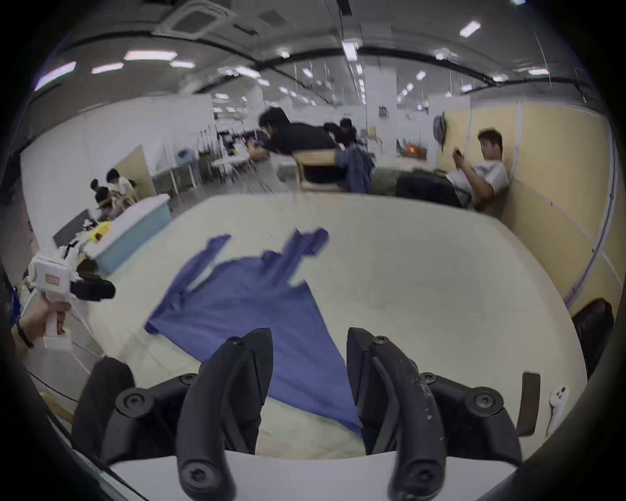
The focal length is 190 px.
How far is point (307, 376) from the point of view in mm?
285

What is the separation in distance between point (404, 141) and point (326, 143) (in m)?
5.60

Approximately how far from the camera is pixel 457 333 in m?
0.30

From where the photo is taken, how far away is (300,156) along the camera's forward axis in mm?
1191

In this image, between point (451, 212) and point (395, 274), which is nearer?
point (395, 274)

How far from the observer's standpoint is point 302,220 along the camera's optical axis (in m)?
0.77

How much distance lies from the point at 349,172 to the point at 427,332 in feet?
3.61

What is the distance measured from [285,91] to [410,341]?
7980mm

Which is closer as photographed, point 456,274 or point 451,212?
point 456,274

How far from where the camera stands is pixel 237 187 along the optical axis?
3429 mm

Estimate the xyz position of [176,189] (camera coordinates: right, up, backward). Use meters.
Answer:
(-3.594, 1.632, -3.831)

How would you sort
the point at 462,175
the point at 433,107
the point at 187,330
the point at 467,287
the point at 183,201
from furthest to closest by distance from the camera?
1. the point at 183,201
2. the point at 433,107
3. the point at 462,175
4. the point at 467,287
5. the point at 187,330

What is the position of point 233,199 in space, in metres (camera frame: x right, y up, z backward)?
(-0.524, 0.340, -1.109)

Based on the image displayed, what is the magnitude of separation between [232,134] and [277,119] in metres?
5.89

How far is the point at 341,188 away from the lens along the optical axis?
1329 mm

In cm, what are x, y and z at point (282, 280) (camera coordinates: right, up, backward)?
(-8.4, -7.8, -49.2)

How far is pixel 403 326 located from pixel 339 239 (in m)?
0.37

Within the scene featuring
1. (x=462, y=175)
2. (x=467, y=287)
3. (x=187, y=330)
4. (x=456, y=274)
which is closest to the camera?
(x=187, y=330)

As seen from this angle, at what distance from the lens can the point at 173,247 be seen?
680 mm

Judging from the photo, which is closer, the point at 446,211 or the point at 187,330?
the point at 187,330

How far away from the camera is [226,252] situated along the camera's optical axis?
616 mm

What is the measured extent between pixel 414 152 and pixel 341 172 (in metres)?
5.59

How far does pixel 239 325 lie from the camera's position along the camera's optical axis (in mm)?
379
